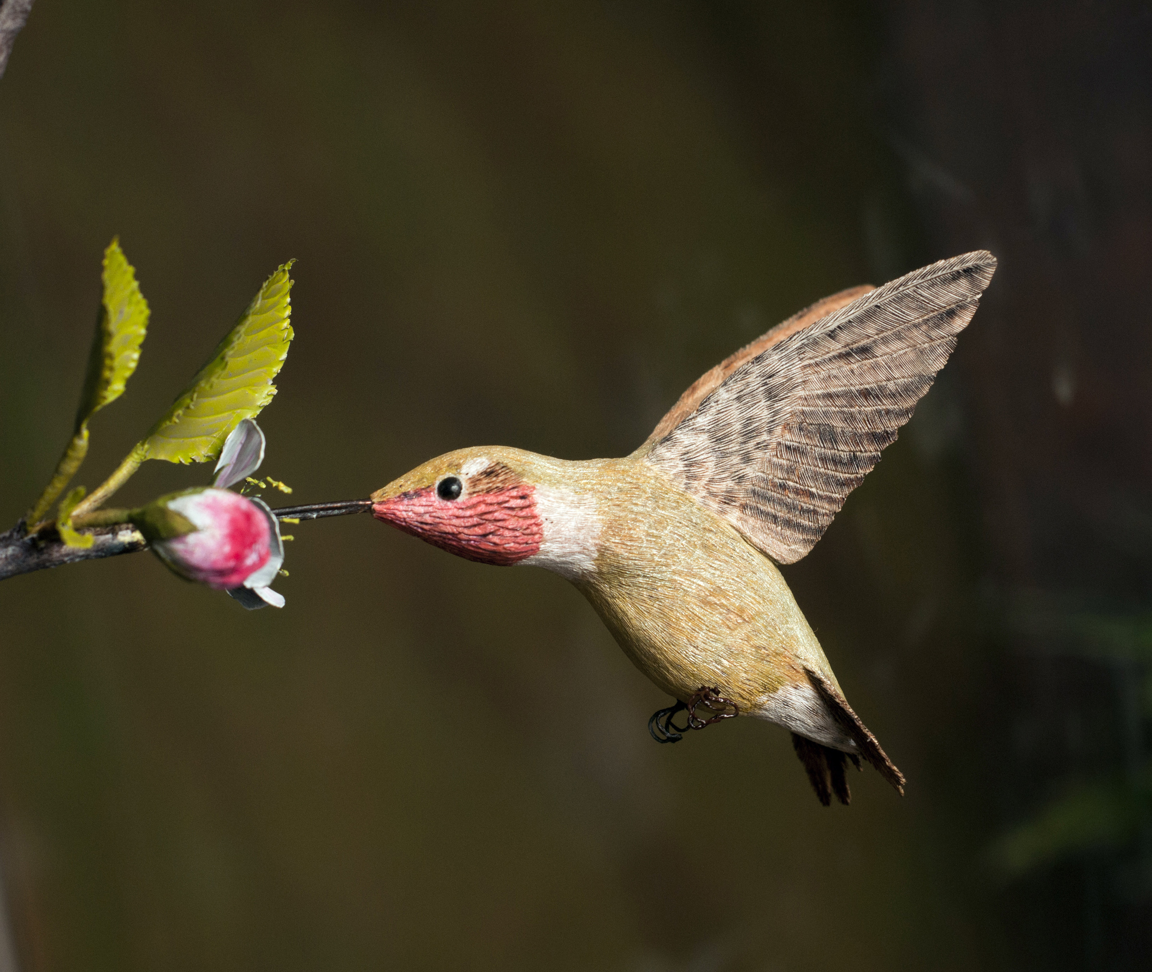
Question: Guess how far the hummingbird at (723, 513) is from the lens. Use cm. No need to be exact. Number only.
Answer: 23

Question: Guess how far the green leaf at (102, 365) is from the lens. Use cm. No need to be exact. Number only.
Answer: 17

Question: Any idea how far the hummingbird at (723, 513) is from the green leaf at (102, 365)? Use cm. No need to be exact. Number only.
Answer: 10

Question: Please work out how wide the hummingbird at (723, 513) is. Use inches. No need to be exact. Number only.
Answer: 3

